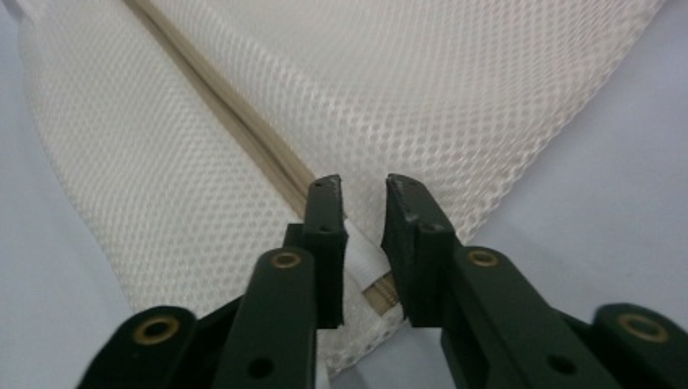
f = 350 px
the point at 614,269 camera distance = 10.8 cm
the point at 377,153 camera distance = 11.6 cm
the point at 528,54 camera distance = 12.8 cm
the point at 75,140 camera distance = 16.4 cm
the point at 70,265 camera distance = 15.7 cm
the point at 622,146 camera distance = 12.3 cm
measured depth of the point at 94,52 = 18.2 cm
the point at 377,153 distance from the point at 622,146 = 8.8 cm
